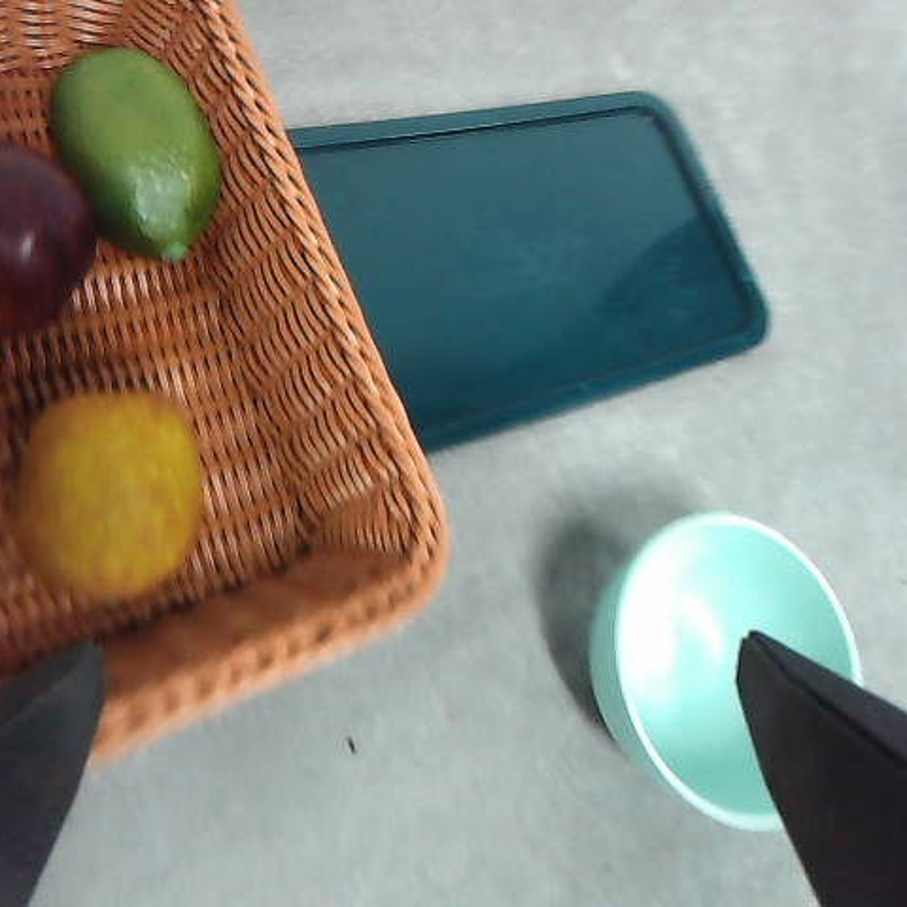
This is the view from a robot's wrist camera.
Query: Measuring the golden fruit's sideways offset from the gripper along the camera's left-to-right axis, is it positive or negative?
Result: negative
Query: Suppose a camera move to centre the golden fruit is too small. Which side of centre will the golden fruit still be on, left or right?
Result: left
